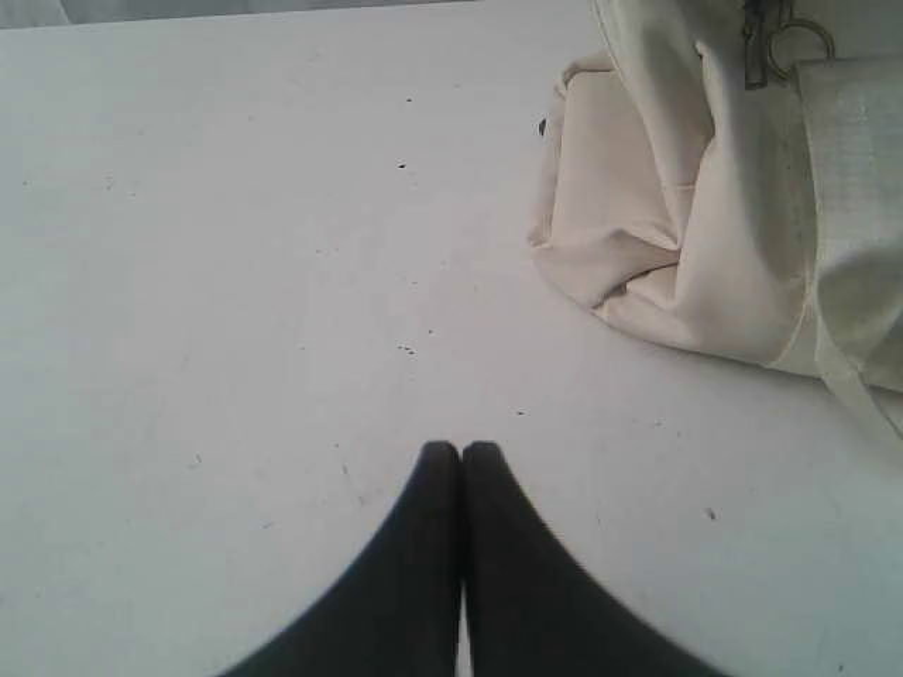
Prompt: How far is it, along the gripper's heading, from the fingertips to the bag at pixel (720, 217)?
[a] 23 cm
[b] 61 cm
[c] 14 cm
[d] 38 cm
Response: c

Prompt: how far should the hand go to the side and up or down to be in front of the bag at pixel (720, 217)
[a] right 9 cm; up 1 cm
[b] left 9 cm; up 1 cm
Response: a

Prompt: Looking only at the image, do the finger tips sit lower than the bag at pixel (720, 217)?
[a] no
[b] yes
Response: b

